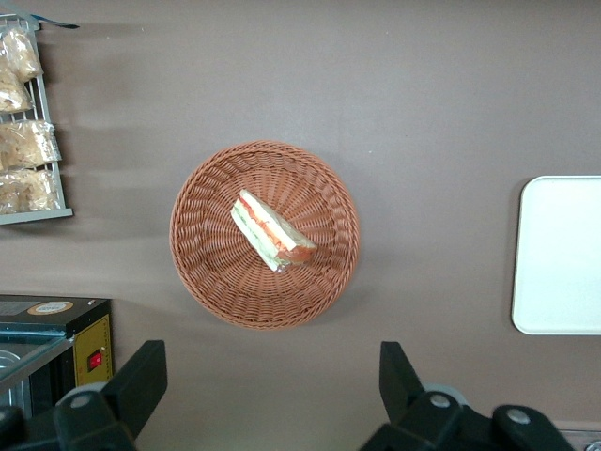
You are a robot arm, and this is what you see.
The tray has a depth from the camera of 60 centimeters.
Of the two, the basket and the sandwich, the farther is the basket.
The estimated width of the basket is 29 centimeters.
